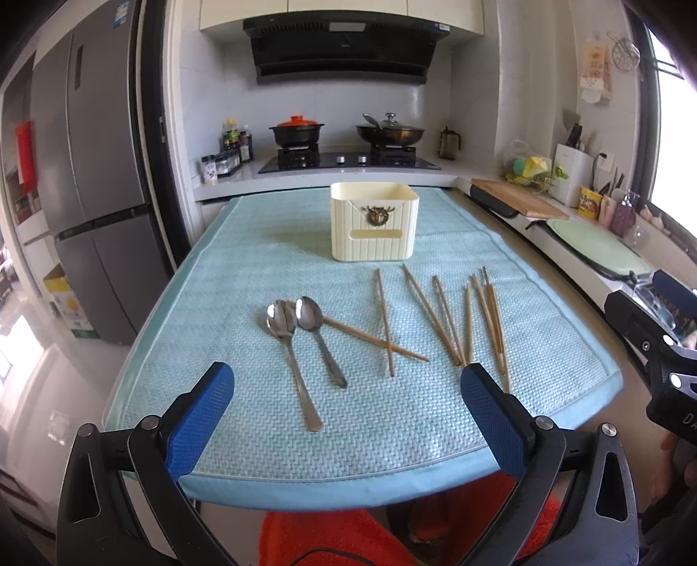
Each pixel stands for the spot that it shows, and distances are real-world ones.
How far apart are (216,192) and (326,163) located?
1.504ft

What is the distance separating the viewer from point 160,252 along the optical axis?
92.3cm

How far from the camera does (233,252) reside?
1.862ft

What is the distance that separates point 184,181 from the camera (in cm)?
79.6

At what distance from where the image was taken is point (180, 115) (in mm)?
667

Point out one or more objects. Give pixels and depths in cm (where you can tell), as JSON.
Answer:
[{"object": "orange seat", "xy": [331, 540]}, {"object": "red-lidded pot", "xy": [297, 131], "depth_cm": 100.2}, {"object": "fridge", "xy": [92, 196]}, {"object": "wok", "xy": [389, 133], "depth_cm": 99.4}, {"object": "cream ribbed utensil box", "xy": [373, 227], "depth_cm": 48.2}, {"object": "light blue mat", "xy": [262, 261], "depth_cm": 53.2}]

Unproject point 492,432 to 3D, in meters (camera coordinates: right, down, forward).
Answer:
(0.052, 0.051, 0.075)

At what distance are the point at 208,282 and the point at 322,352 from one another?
28.6 cm

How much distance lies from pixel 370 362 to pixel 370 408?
0.065m

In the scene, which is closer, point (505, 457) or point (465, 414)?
point (505, 457)

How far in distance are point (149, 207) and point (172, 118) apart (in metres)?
0.360

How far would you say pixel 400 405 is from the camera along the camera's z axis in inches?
10.87

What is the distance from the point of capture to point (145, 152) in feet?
2.230

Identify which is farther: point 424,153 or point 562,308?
point 424,153

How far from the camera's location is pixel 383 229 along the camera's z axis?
487 millimetres

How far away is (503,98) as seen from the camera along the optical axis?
0.809 m

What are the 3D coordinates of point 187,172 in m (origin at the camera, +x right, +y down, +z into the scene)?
(-0.588, -0.431, 0.807)

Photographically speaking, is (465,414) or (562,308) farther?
(562,308)
